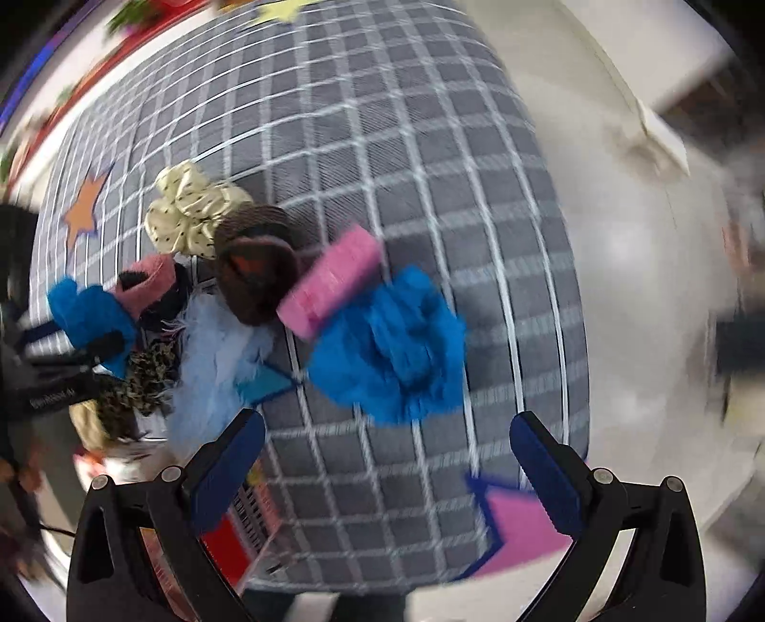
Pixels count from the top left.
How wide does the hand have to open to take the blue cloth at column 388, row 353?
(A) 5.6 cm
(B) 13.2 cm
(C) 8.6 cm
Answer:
C
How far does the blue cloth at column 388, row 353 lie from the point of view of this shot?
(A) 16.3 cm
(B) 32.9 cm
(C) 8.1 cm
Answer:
A
